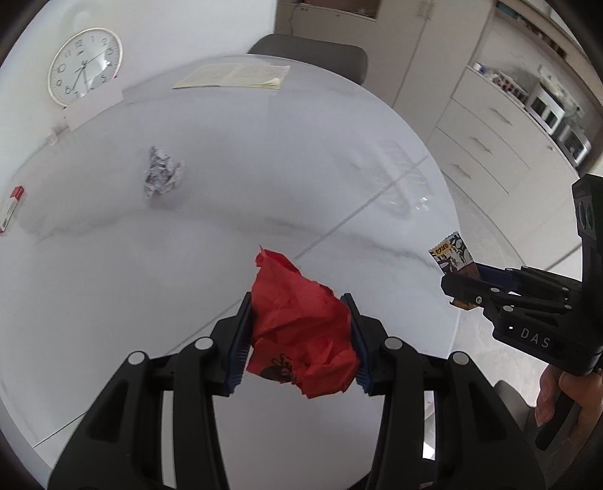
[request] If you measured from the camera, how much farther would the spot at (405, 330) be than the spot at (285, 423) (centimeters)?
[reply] 6
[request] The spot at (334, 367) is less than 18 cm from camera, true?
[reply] yep
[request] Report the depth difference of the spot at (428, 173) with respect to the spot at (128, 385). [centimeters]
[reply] 34
